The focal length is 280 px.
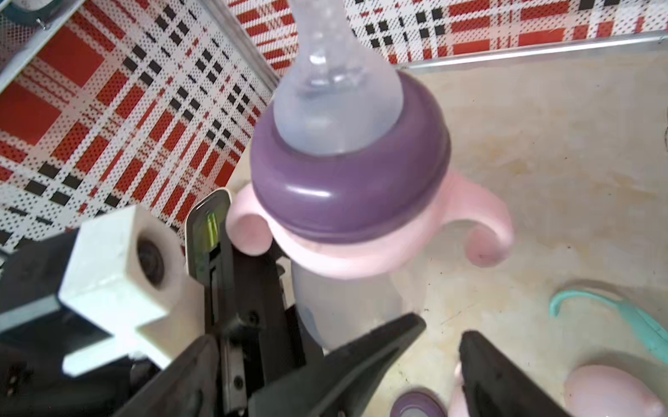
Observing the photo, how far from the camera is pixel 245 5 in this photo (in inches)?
25.02

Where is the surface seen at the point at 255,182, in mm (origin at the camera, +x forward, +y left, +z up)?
(90, 25, 8)

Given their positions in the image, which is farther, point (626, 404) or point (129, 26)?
point (129, 26)

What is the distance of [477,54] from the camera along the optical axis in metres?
0.557

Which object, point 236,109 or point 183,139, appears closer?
point 183,139

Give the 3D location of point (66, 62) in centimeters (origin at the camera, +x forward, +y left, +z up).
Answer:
(46.6, 44.7, 22.8)

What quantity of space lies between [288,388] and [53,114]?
1.971 ft

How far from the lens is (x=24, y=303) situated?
8.7cm

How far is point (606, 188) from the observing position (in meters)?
0.352

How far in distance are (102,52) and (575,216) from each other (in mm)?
785

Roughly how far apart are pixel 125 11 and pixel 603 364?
0.859 meters

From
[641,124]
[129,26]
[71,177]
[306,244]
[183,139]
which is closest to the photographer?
[306,244]

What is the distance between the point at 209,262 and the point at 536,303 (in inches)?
14.08

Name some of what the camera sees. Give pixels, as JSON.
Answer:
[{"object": "teal handle ring", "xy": [655, 342]}, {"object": "clear nipple", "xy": [322, 48]}, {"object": "pink handle ring", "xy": [485, 203]}]

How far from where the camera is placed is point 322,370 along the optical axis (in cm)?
12.3

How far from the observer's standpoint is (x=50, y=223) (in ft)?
1.594

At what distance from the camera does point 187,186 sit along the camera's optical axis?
2.213ft

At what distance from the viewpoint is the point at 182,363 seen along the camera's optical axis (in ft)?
0.267
